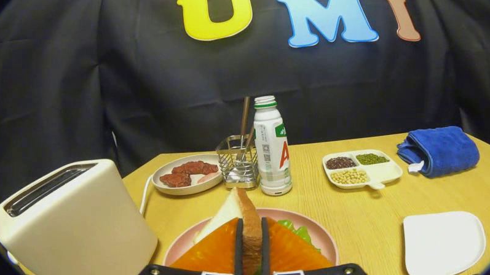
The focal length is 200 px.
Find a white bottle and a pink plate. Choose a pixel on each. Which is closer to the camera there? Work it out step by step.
White bottle: at (272, 148), depth: about 34.4 cm
Pink plate: at (323, 239), depth: about 20.8 cm
Depths: 20.8 < 34.4
Closer to the camera: pink plate
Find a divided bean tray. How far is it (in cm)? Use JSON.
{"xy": [362, 168], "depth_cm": 37.3}
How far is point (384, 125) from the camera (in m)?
0.67
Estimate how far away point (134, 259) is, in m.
0.17
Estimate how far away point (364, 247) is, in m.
0.20
